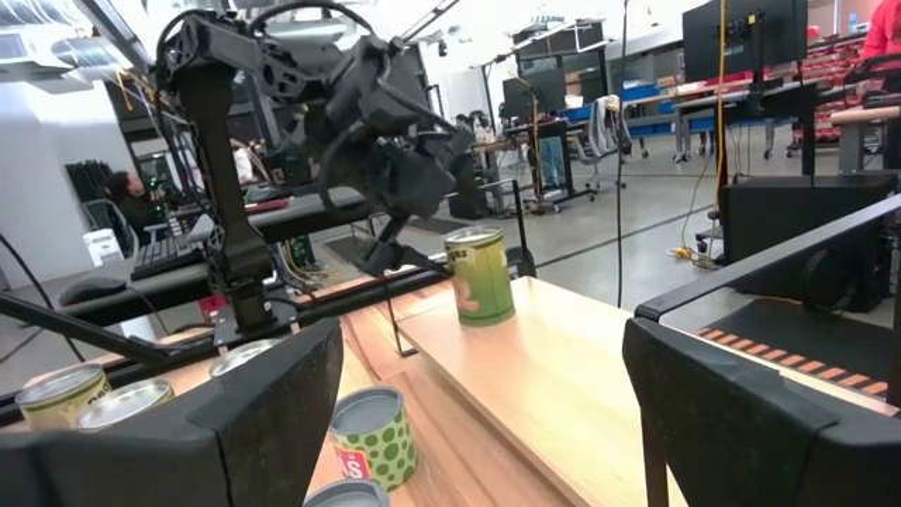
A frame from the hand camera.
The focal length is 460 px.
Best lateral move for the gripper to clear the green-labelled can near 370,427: right.
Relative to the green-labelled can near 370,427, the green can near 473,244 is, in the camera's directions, 87 millimetres right, 143 millimetres up and 147 millimetres forward.
